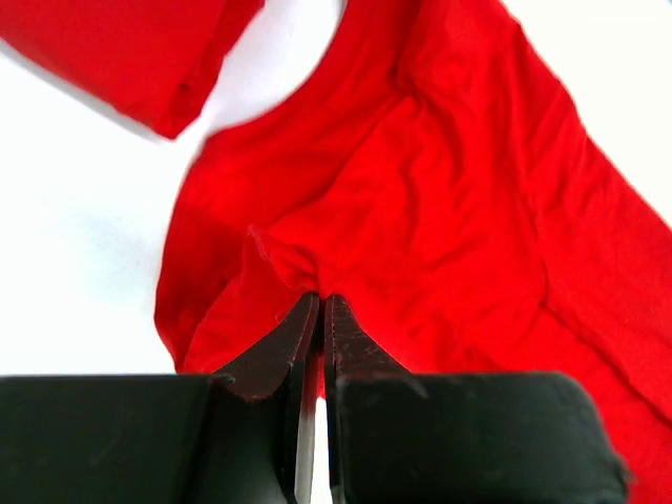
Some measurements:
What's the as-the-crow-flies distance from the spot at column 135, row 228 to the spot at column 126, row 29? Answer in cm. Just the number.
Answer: 11.7
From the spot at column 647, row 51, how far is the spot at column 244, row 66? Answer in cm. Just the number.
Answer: 28.3
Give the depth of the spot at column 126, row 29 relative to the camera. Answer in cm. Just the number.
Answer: 19.6
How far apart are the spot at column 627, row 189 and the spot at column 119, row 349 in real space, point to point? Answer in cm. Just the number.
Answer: 38.0
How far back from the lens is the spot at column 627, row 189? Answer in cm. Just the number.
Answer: 30.2
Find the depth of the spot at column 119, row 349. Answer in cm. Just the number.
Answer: 27.5
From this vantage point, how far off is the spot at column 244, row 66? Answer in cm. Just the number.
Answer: 25.8
